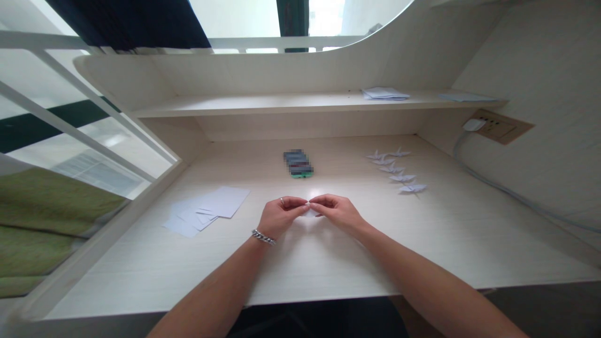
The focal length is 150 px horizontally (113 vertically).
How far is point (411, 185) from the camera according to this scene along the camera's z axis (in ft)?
1.398

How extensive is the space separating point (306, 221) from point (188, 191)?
360mm

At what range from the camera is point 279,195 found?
1.391 ft

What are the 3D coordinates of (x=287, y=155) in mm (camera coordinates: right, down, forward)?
(-69, -68, 541)

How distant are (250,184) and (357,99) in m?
0.463

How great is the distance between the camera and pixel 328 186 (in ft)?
1.467

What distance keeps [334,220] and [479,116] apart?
617 mm

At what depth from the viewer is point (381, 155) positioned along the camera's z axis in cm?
55.0

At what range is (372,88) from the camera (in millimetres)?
521

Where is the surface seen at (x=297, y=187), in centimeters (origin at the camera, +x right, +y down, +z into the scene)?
(-2.6, 7.1, 44.4)

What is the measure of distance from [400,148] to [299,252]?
591 mm

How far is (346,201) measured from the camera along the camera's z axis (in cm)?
30.3

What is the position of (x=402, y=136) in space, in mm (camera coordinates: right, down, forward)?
(444, -209, 689)

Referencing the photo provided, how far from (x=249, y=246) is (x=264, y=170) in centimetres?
32.2

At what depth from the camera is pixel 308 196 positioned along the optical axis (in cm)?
40.8

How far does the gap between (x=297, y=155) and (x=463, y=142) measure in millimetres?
570

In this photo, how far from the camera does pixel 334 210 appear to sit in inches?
11.35

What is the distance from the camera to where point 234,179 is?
0.475m
